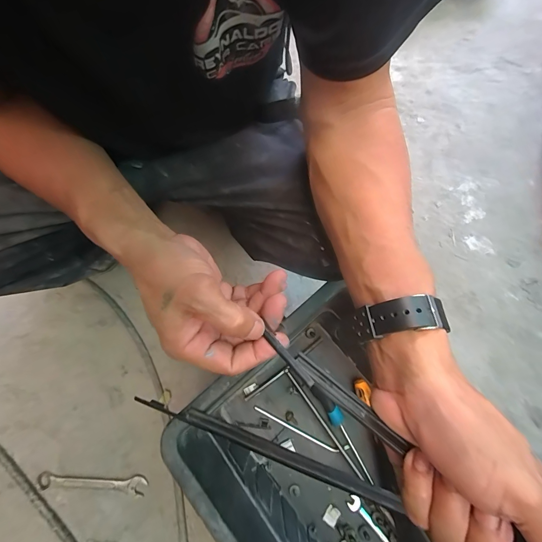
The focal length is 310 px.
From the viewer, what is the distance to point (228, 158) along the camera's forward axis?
0.349 meters

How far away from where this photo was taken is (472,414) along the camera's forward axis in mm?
174

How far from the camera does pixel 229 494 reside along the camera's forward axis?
0.391 m

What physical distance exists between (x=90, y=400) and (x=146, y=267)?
1.669 ft

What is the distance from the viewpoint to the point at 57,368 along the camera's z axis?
592mm

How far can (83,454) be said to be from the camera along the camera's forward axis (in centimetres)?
55.1

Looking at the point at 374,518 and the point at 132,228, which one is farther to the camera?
the point at 374,518

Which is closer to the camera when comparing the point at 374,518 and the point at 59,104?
the point at 59,104

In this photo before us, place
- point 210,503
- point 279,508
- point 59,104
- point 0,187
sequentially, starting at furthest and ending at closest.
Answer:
point 279,508
point 210,503
point 0,187
point 59,104

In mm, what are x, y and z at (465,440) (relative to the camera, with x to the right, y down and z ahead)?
(98, 85, 167)

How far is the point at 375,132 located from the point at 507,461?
0.222 metres

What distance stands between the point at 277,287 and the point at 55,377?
58.2 centimetres

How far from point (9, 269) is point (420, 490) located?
1.304 ft

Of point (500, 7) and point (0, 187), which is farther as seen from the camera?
point (500, 7)

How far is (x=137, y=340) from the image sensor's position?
595 millimetres

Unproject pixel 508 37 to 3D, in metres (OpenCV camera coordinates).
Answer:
(0.668, -0.660, 0.866)

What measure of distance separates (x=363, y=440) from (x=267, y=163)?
19.20 inches

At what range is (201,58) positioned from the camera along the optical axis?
22.0 centimetres

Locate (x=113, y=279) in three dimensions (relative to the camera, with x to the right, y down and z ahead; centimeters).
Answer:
(-33.1, 1.5, 62.7)

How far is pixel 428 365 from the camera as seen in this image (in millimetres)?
190

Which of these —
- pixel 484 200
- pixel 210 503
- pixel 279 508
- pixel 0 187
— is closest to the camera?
pixel 0 187

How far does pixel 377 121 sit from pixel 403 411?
210 mm

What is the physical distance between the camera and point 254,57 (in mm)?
243
